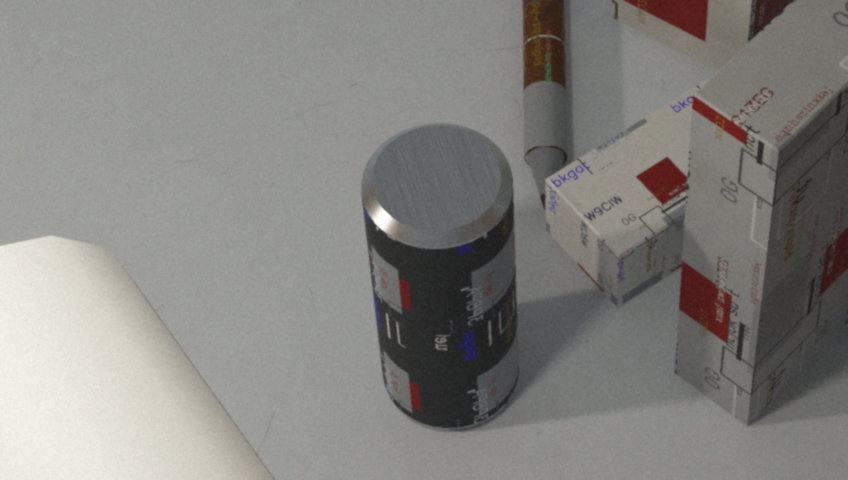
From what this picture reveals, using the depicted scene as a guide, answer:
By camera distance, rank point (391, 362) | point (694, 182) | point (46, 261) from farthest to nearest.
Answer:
point (391, 362)
point (694, 182)
point (46, 261)

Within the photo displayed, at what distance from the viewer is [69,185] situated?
1067 millimetres

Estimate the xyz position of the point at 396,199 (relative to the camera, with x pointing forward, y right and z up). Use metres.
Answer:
(0.892, -0.010, 0.014)

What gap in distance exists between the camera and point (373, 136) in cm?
107.3

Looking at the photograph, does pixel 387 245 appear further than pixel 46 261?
Yes

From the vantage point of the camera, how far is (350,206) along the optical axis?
3.459 feet

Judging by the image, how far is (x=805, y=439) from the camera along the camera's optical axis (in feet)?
3.228

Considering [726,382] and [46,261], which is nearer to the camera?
[46,261]

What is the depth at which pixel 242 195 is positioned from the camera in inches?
41.72

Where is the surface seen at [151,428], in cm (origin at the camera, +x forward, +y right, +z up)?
(60.5, -6.4, -4.4)

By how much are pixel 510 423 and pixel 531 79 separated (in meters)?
0.155

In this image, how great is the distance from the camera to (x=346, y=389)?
1006 millimetres

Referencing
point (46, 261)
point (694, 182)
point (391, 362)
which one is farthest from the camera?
point (391, 362)

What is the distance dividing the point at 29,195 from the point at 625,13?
0.859 ft

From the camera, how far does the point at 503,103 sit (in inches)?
42.51

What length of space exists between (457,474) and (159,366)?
37.0 centimetres

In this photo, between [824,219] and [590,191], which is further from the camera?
[590,191]

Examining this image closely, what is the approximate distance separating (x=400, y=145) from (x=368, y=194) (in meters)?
0.022

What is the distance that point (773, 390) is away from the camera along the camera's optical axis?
98.7 cm

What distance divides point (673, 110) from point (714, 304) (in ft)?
0.378

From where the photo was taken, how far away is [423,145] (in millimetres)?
904

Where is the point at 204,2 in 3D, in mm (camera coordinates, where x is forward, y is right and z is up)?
(1118, -95, 103)

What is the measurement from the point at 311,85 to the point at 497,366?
18.4cm
